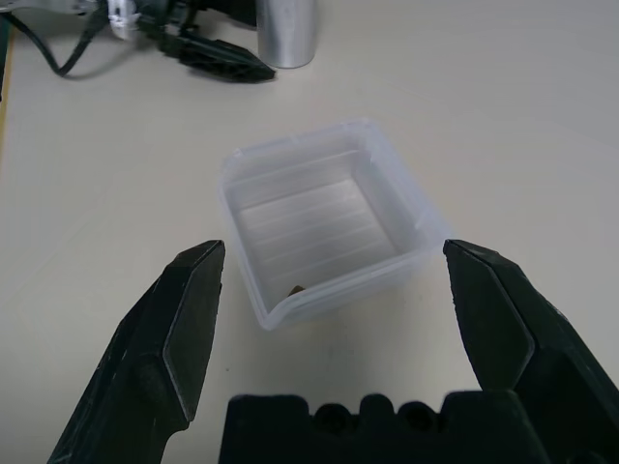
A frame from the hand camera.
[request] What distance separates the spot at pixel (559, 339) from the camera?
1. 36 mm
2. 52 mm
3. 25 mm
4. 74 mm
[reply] 4
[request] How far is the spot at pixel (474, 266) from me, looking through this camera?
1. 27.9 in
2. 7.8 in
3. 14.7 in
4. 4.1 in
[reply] 4
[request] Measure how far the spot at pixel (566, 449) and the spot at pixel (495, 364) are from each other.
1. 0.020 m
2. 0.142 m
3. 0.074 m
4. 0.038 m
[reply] 1
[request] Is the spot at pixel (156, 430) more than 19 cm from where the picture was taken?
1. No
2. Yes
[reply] 1
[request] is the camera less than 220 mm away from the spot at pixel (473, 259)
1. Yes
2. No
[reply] 1
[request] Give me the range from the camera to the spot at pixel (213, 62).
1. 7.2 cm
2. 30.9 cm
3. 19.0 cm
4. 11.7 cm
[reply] 2
